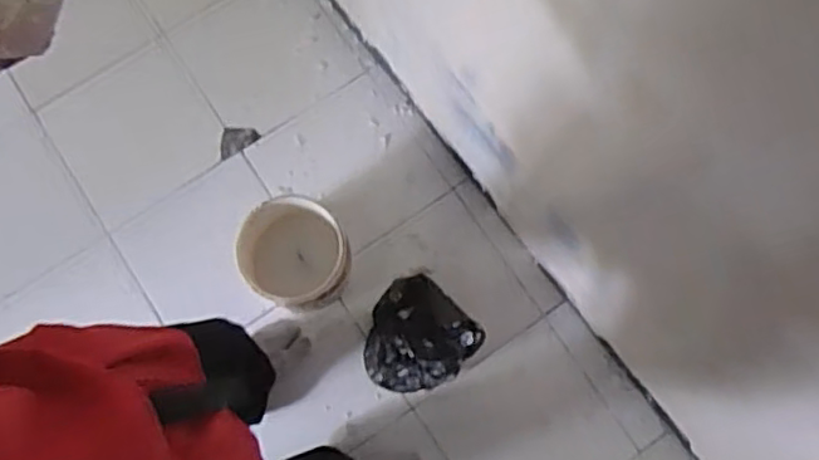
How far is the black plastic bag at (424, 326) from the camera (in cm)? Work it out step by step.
Edges: (452, 299), (372, 381)
Physical size ≈ 21.1 cm
Apparent size = √((452 - 372)² + (381 - 299)²) = 115 px
Focal length ≈ 780 px
Depth = focal length · physical size / apparent size = 780 · 21.1 / 115 = 143.1 cm
